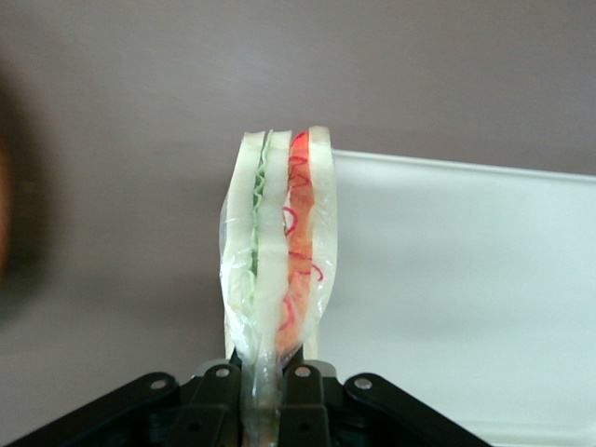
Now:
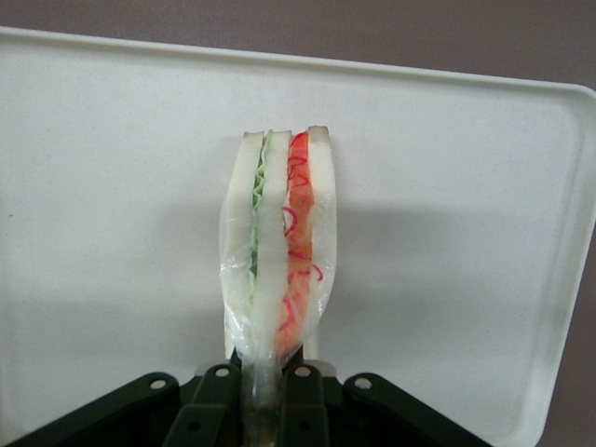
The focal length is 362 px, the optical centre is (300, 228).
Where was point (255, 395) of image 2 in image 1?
moved
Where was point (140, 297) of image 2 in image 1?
[348, 320]
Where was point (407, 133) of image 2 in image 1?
[550, 213]
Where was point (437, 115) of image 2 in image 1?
[573, 201]
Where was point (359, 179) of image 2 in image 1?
[511, 244]
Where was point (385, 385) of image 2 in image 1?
on the gripper
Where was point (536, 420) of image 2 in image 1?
out of view
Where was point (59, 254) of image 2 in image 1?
hidden
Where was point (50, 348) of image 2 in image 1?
hidden
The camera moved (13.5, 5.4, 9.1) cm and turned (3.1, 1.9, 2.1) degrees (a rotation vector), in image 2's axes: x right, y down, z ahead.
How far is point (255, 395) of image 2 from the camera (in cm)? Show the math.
Match in image 1: it moved, so can't triangulate
Depth ≈ 12.0 cm
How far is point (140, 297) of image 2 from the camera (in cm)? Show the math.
Match in image 1: (348, 320)
Lens distortion: small
Corrected for the turn = (348, 320) rotated by (-3.1, -1.9, -2.1) degrees = (340, 339)
Disparity in x = 340 − 140 = 200 px
Pixels from centre = 340 − 300 = 40 px
Depth = (focal length × move right − pixels from centre × move ahead) / disparity = (362 × 13.5 − 40 × 9.1) / 200 = (4887 − 364) / 200 = 4523 / 200 = 22.6 cm
